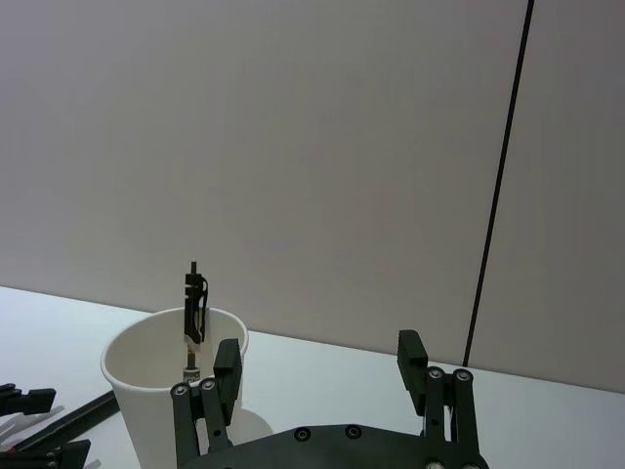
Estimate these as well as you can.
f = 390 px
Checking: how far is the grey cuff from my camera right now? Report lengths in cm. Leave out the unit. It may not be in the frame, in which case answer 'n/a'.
n/a

